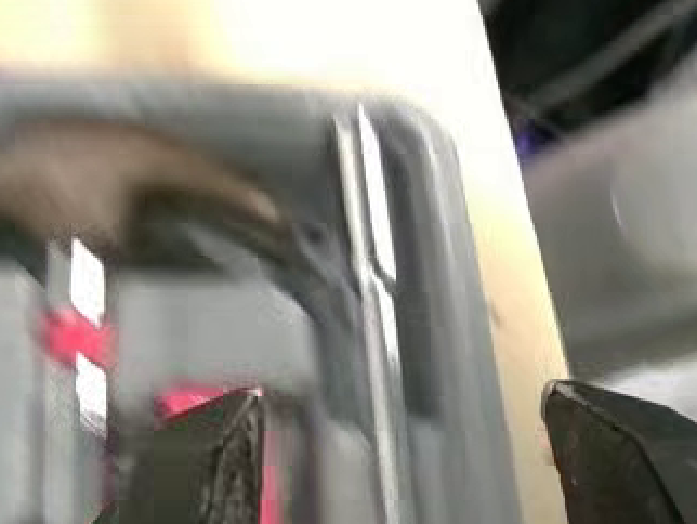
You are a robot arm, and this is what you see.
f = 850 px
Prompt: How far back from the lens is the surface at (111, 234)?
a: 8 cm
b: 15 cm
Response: b

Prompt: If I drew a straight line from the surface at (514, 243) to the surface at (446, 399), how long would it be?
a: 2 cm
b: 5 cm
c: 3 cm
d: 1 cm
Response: b

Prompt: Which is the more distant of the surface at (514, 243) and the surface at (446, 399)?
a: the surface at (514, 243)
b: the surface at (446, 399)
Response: a

